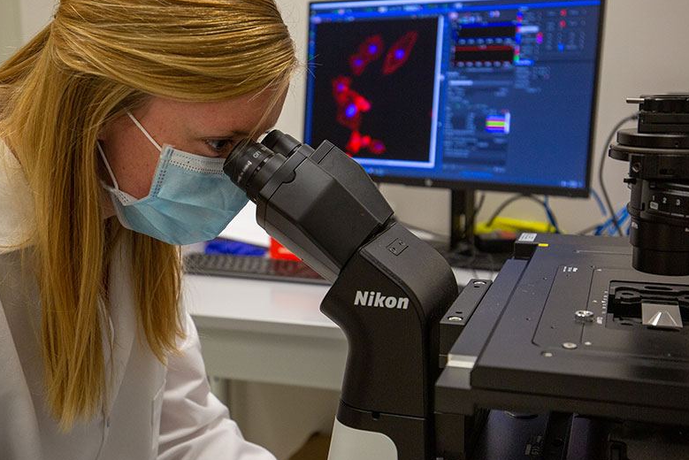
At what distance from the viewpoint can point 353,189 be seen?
688 mm

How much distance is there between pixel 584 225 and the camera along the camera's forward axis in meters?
1.83

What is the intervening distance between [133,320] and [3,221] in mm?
225

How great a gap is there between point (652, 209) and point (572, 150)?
100 cm

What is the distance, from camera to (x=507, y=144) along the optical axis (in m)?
1.62

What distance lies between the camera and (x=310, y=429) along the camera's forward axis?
2148 millimetres

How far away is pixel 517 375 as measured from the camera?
0.53m

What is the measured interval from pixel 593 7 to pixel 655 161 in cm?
103

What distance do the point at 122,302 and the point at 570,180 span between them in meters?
0.97

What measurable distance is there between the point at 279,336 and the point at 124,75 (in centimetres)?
69

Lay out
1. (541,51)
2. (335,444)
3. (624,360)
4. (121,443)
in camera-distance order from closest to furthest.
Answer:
(624,360) → (335,444) → (121,443) → (541,51)

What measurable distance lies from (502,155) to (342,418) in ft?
3.49

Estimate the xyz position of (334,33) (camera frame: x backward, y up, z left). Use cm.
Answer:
(-175, 44, 2)

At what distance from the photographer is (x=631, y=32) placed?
1745 millimetres

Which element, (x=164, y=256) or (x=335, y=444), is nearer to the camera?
(x=335, y=444)

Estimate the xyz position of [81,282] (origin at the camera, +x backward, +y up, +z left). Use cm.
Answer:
(-86, -6, 29)

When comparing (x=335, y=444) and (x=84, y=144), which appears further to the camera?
(x=84, y=144)

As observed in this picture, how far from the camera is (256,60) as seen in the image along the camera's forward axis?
0.79 m

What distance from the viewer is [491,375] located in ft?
1.75

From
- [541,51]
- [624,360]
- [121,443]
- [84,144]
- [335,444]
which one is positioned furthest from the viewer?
[541,51]

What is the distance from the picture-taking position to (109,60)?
76 cm

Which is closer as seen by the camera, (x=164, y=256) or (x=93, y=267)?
(x=93, y=267)

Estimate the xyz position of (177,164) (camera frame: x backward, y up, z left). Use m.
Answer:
(-0.85, 0.07, 0.18)
